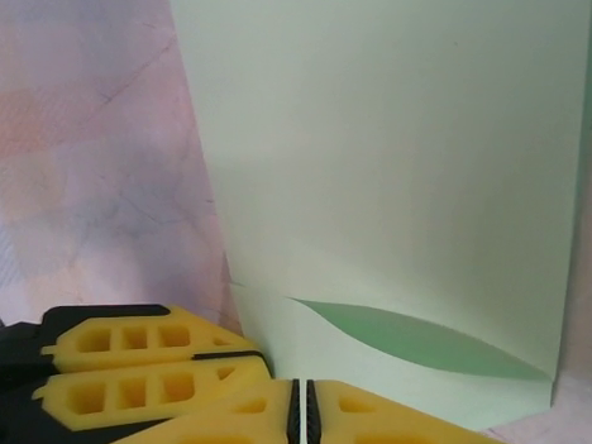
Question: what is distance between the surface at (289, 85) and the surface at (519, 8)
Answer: About 5.5cm.

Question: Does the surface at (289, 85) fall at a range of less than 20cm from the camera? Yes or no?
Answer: Yes.

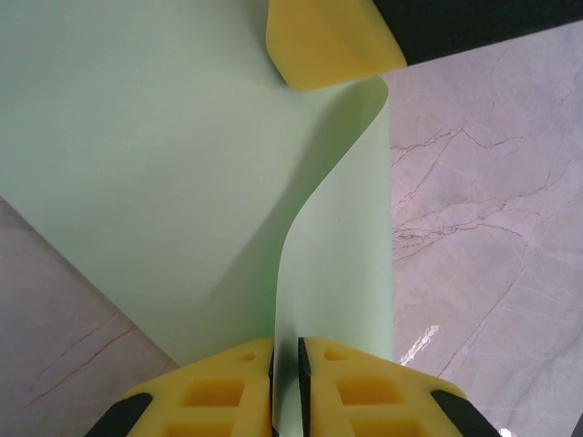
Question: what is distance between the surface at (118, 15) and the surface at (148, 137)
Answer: About 2.7cm.

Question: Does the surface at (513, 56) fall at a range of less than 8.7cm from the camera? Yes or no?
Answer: No.

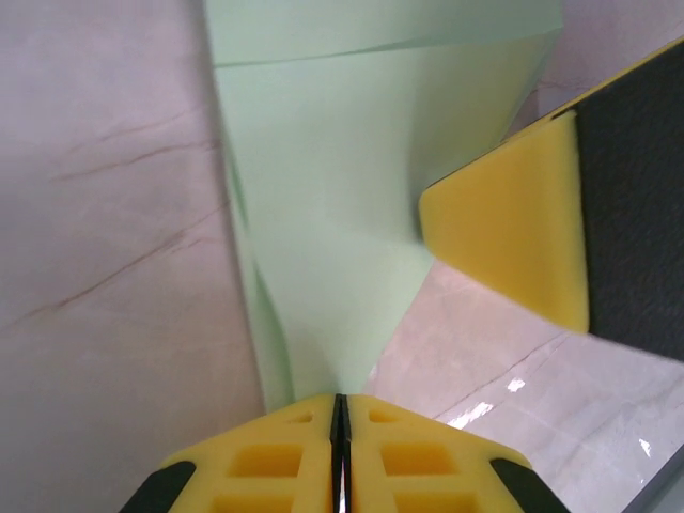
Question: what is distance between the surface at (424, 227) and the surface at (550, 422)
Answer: About 9.1cm.

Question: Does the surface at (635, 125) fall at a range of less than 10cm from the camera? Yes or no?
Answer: Yes.

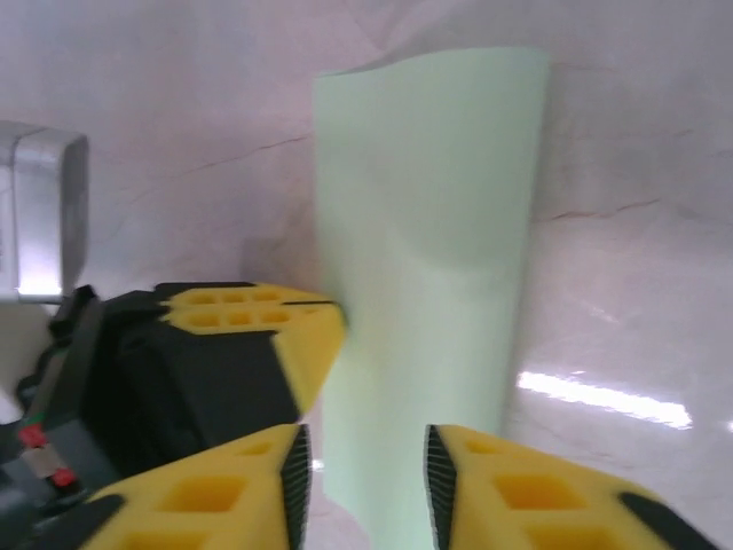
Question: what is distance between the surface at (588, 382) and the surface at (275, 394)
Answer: About 10.3cm.

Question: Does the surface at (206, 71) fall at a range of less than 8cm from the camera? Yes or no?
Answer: No.

